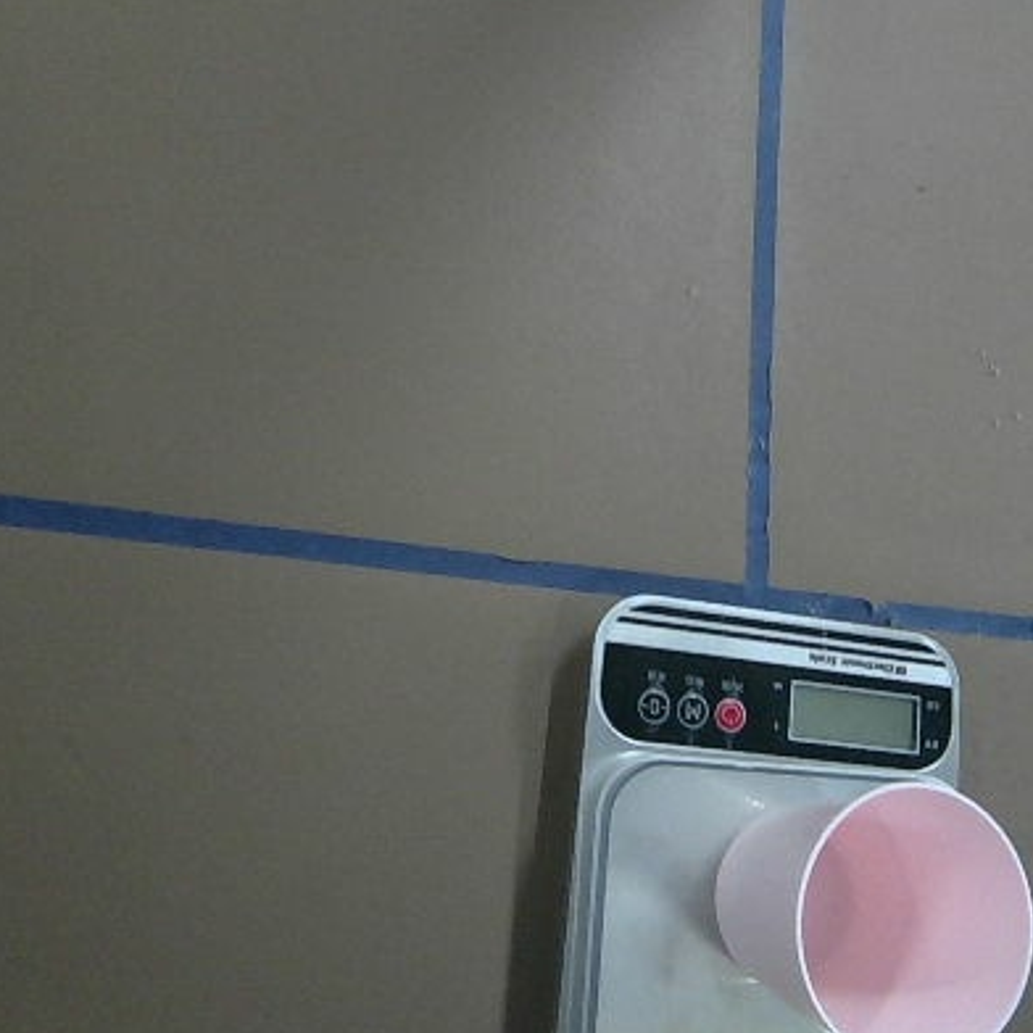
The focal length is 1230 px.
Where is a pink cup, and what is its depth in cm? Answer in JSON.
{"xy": [881, 921], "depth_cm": 41.5}
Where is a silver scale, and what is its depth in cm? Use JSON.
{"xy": [639, 878], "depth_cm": 41.6}
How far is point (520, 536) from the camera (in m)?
0.456
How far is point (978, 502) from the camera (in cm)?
53.1
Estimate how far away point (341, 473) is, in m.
0.438
